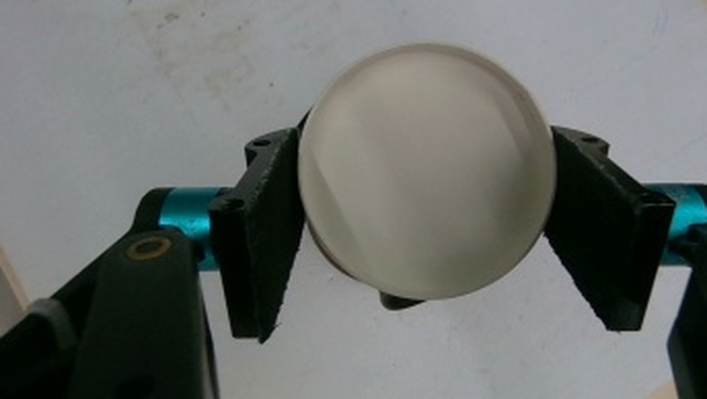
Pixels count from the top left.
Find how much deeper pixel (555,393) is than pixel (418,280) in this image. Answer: Approximately 7.4 inches.
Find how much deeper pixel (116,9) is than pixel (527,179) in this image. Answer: Approximately 8.4 inches.
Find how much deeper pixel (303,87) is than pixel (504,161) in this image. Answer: Approximately 8.1 inches.
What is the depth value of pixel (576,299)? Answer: It's about 11.4 inches away.
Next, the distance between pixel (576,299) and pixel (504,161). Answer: ~9.2 inches
